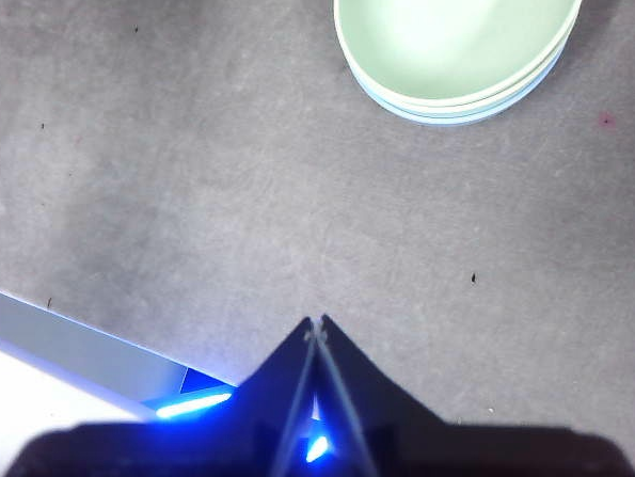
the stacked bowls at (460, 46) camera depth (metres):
0.34
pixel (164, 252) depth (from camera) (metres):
0.39
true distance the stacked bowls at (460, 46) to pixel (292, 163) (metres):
0.15
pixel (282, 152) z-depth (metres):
0.37
